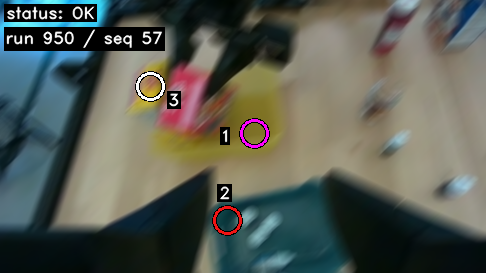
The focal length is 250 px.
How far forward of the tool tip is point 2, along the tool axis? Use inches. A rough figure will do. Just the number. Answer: 7
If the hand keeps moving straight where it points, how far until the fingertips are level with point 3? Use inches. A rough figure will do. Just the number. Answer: 8
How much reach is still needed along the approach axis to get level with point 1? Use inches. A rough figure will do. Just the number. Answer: 11
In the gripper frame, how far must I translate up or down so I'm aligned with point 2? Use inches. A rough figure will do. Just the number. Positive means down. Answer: +6
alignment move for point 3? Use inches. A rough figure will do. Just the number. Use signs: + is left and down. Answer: [+5, -1]
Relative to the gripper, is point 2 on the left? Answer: yes
